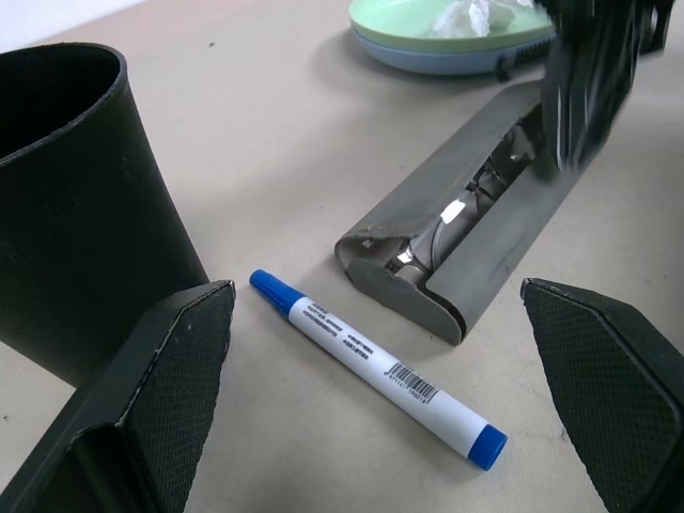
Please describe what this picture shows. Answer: A marker lies on a light-coloured surface between two dark gripper fingers, with a black container, an open grey case holding glasses, and stacked dishes nearby.
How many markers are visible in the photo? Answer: One marker
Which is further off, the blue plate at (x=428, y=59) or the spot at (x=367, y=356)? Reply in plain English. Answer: The blue plate at (x=428, y=59) is the more distant one.
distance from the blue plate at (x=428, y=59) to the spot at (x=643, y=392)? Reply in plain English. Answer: Roughly 0.289m.
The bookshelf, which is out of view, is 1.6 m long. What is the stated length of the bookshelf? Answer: The stated length of the bookshelf is 1.6 m.
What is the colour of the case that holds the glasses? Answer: Grey
